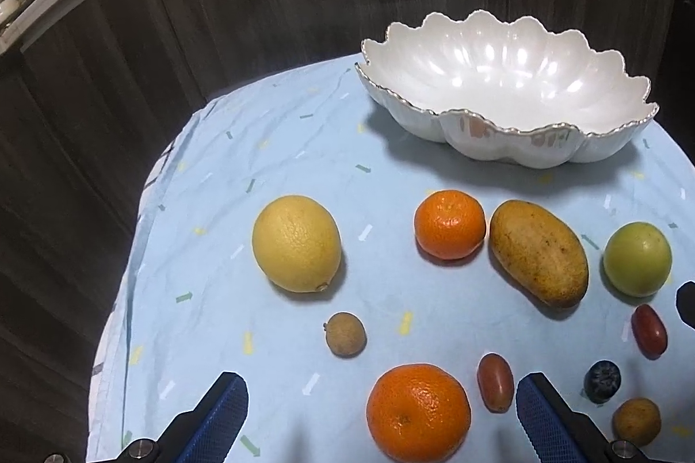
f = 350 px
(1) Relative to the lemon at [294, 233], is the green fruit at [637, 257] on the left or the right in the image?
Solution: right
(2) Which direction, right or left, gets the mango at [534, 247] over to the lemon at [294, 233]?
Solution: left
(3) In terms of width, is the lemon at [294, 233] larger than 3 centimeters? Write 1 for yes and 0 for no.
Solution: 1
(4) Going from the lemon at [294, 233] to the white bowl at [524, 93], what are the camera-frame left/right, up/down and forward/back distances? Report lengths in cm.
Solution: right 20.4 centimeters / up 17.7 centimeters / forward 13.6 centimeters
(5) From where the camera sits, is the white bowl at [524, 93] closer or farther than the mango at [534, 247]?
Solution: farther
